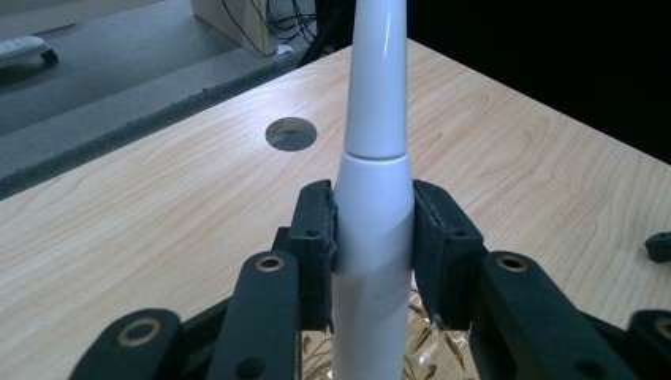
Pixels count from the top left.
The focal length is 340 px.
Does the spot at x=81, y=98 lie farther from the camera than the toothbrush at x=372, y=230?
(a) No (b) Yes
b
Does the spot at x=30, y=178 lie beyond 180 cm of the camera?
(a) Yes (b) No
b
